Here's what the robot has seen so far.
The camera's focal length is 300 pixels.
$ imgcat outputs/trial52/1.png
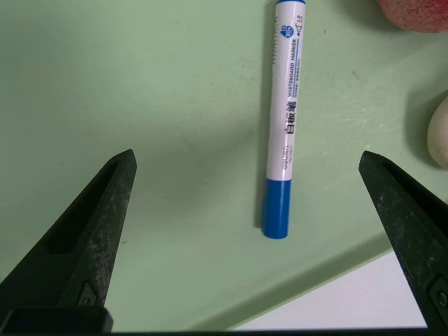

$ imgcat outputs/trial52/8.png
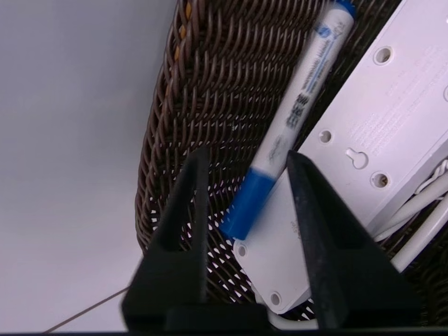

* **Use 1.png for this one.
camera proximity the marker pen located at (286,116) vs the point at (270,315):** The marker pen located at (286,116).
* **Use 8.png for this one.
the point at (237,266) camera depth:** 21.1 centimeters.
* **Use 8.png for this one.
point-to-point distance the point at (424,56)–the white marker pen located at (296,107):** 6.1 centimeters.
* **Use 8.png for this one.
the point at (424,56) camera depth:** 11.8 centimeters.
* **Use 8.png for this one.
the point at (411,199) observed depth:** 13.4 centimeters.
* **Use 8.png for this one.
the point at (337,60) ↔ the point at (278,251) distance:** 12.5 centimeters.
